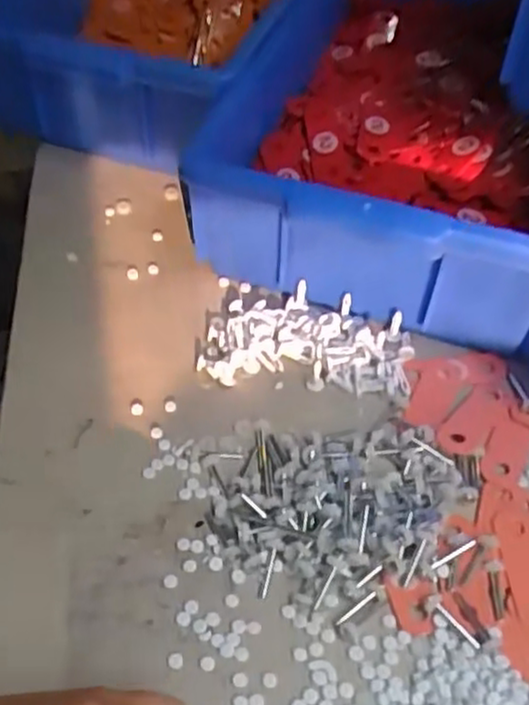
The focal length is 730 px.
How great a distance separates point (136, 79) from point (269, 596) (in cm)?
34.4

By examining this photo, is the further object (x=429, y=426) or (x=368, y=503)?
(x=429, y=426)

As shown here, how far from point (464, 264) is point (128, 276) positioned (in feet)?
0.75

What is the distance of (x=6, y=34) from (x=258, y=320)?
0.26 m

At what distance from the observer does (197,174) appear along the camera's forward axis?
45.6 centimetres

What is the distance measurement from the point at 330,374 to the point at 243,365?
56mm

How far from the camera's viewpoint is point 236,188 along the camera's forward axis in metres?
0.45

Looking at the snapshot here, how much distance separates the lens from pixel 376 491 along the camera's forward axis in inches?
15.82

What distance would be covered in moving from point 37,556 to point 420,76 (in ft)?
1.46

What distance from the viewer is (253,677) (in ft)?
1.13

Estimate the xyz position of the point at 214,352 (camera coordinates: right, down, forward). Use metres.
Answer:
(-0.033, 0.001, 0.481)

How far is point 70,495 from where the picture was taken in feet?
1.34

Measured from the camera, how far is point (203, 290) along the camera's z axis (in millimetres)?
518

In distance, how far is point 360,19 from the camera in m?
0.65

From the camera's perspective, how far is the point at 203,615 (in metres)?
0.36

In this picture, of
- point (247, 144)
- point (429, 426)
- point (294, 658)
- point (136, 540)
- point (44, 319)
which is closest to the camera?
point (294, 658)

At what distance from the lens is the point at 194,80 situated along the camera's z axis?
507 millimetres

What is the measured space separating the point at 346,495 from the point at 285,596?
0.07m

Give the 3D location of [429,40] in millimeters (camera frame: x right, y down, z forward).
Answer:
(126, -240, 628)

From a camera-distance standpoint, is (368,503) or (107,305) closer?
(368,503)

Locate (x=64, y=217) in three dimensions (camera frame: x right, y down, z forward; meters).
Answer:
(-0.155, -0.102, 0.566)

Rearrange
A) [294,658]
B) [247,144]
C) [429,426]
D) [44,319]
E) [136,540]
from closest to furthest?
[294,658]
[136,540]
[429,426]
[44,319]
[247,144]

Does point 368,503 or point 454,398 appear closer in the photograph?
point 368,503
